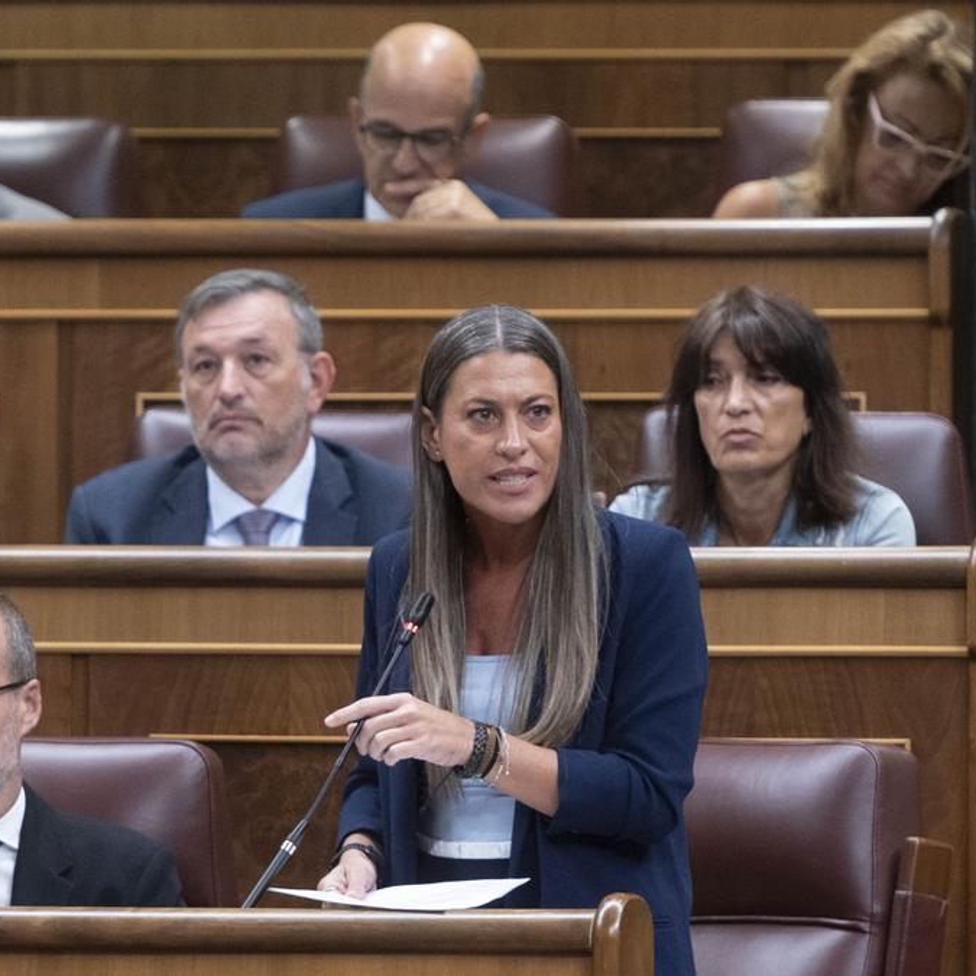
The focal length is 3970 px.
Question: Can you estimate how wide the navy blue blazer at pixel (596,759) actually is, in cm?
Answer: 36 cm

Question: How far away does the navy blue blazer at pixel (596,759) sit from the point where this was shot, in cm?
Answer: 359 cm

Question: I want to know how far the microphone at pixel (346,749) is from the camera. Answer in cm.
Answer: 350 cm

